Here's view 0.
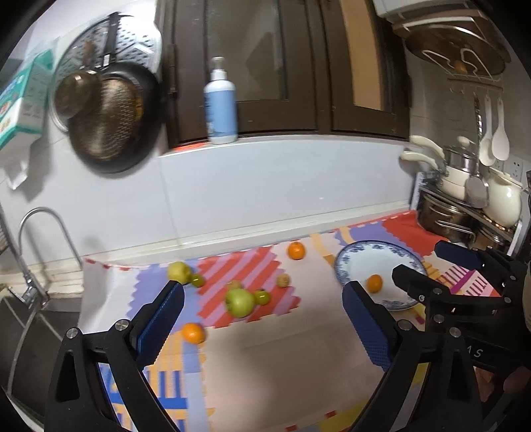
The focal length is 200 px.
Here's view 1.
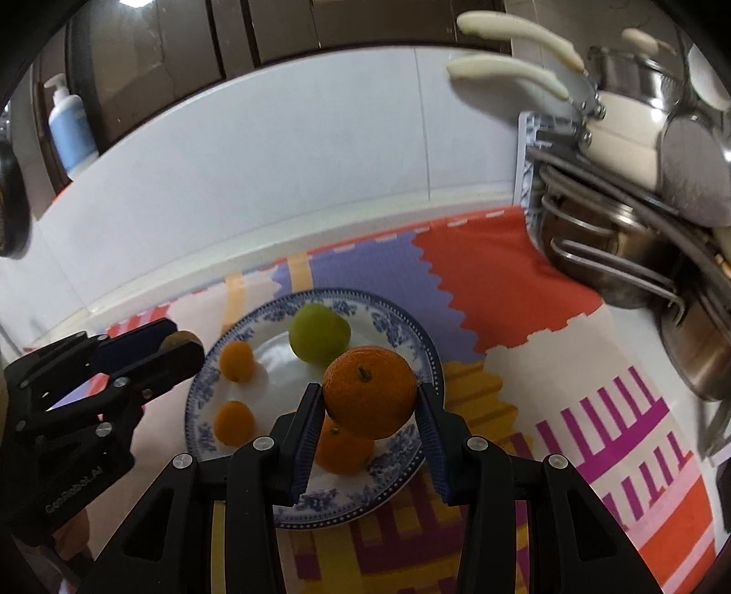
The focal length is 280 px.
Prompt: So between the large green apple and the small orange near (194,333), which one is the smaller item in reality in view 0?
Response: small orange

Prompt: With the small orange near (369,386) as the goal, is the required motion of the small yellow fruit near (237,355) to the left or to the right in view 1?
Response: right

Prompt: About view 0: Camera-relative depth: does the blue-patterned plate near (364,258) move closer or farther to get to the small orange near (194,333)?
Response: closer

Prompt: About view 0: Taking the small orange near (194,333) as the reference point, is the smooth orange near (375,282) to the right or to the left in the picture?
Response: right

